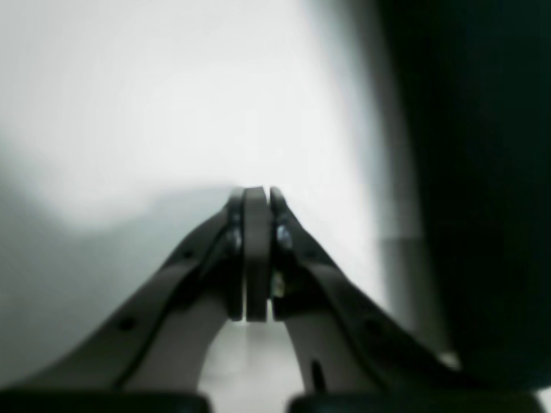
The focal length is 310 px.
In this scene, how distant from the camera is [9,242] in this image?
0.137 m

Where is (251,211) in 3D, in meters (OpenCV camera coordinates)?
(-0.008, 0.002, 0.100)

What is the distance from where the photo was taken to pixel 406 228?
150 mm

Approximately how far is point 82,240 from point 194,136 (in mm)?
72

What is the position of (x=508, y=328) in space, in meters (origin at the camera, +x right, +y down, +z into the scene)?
(0.100, 0.053, 0.141)

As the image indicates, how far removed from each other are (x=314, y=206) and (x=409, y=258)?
0.052 m

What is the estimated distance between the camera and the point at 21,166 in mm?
135

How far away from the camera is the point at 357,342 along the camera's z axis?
0.059 m

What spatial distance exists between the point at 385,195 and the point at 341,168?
0.024m

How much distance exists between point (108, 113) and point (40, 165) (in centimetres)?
4.0

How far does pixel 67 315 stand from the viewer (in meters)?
0.142

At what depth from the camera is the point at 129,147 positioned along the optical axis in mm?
137

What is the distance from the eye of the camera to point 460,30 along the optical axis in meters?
0.131

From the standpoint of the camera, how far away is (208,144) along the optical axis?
0.456 feet

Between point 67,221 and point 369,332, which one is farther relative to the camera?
point 67,221

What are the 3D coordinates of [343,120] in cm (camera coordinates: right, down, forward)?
(3.0, -3.9, 14.3)

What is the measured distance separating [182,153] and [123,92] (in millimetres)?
38

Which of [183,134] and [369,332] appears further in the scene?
[183,134]

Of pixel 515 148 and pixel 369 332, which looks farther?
pixel 515 148

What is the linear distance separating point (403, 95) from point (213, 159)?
9.0cm

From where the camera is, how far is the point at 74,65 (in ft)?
0.435
